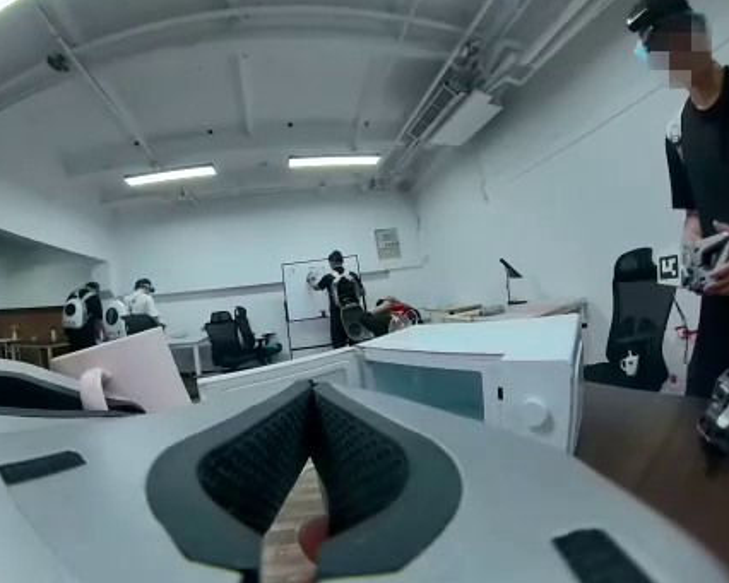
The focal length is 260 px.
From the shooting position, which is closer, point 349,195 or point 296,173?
point 296,173

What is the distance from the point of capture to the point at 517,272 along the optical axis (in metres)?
2.761

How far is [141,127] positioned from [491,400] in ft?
13.293

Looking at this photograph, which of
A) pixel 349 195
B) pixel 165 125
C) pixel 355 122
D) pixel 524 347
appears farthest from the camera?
pixel 349 195

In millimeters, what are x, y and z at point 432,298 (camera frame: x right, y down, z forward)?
(1251, 135, 4838)

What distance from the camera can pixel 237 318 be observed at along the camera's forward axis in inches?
149.98

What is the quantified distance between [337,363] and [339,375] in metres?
0.030

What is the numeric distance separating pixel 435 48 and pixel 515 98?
3.658 ft

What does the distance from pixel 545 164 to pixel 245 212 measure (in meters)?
4.341

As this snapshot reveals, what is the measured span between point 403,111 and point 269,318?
3.821 meters

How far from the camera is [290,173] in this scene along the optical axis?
3.926 m

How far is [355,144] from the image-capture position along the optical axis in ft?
11.198

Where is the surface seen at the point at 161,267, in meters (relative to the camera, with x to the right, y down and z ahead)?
(-3.411, -0.337, 3.557)

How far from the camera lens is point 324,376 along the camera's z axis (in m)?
0.566

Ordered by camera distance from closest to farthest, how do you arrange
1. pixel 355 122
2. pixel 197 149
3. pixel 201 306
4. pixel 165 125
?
pixel 165 125 < pixel 197 149 < pixel 355 122 < pixel 201 306

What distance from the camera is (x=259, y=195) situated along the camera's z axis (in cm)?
409.8

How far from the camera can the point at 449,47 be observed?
6.747ft

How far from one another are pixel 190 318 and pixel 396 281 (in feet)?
12.070

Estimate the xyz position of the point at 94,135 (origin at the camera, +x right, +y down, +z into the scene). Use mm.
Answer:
(-3354, -1924, 1825)

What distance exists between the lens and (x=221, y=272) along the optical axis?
3.888 m

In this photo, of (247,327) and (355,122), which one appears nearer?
(355,122)

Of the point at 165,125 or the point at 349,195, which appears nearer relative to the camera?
the point at 165,125

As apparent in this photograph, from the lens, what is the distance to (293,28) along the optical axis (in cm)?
157.9
